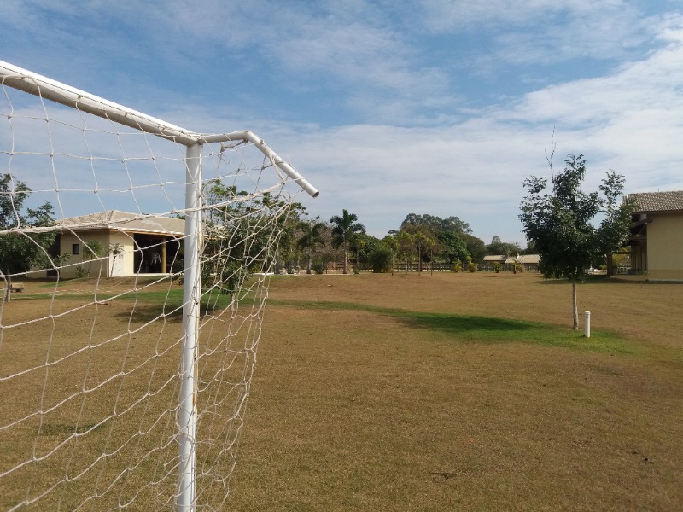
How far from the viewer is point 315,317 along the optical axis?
15492mm

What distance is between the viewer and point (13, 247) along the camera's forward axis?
14.1m

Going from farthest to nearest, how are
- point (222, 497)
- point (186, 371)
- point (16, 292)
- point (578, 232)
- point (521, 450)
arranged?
point (16, 292), point (578, 232), point (521, 450), point (222, 497), point (186, 371)

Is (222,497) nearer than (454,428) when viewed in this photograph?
Yes

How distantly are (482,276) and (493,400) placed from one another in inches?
1624

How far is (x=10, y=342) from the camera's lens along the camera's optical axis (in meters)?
10.6

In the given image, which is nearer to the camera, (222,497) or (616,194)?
(222,497)

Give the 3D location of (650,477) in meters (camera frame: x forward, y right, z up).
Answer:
(4.39, 2.66, -1.90)

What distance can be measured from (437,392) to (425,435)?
169cm

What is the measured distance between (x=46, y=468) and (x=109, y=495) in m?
0.75

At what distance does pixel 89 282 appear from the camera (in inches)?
324

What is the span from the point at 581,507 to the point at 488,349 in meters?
6.48

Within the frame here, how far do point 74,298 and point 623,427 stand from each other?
15.7 meters

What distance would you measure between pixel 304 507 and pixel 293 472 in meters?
0.60

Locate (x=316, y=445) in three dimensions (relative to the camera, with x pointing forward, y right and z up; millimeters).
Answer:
(5008, -247, -1860)

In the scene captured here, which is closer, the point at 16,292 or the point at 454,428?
the point at 454,428

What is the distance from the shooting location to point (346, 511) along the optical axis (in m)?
3.78

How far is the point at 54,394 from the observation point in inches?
259

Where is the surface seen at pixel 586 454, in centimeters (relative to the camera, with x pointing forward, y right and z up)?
(489, 235, -190)

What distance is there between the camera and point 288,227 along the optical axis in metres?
27.7

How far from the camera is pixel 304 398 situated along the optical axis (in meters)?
6.62

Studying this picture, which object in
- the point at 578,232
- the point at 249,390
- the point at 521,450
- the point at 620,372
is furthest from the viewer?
the point at 578,232

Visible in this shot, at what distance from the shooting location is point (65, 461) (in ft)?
14.5
